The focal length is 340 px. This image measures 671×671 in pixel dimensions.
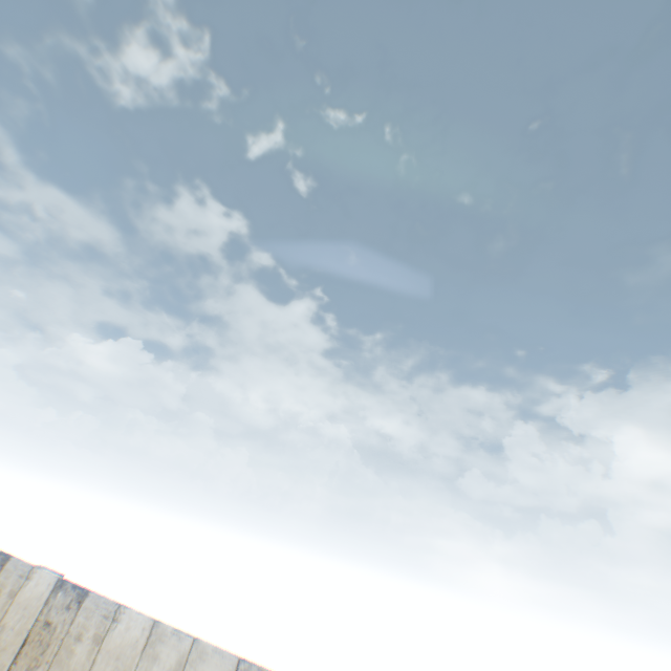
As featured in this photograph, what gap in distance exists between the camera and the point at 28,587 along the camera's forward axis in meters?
9.37

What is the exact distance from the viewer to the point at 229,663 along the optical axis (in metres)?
6.89

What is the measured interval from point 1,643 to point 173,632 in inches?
207

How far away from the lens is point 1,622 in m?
9.02

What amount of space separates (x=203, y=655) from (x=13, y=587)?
6.83 m

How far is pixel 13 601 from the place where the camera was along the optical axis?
30.4 ft

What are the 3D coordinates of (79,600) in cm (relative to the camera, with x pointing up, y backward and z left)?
(-686, -870, 664)

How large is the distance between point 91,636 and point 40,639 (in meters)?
1.63

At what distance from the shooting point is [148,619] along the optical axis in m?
7.89

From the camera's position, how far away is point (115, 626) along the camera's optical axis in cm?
802

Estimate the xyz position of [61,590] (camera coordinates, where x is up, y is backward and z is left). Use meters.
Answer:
(-6.85, -9.01, 7.36)

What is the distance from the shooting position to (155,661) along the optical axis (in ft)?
24.1

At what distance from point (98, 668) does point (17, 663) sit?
101 inches

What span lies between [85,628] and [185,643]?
2987 millimetres

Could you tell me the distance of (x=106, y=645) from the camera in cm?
784

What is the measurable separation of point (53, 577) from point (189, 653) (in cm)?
512

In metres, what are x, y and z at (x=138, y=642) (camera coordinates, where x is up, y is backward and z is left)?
(-7.00, -7.66, 4.49)

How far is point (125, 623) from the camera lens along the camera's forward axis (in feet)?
26.2
